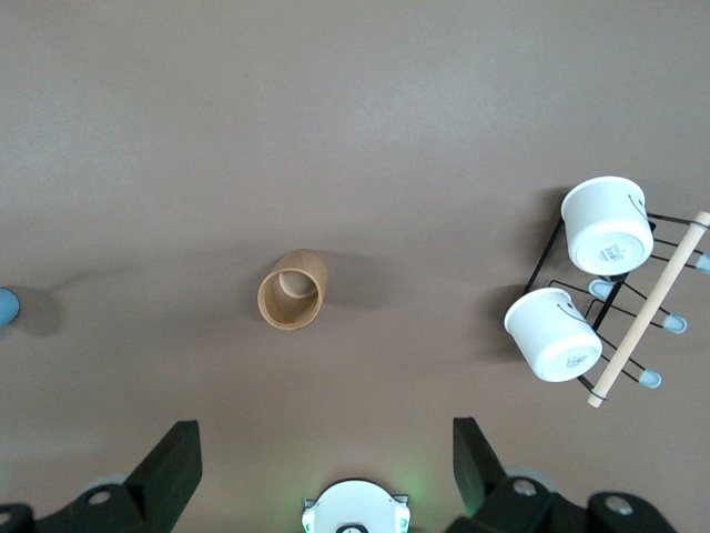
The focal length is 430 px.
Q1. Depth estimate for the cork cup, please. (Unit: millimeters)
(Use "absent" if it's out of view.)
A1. 630

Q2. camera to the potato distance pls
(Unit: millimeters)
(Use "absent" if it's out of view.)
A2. absent

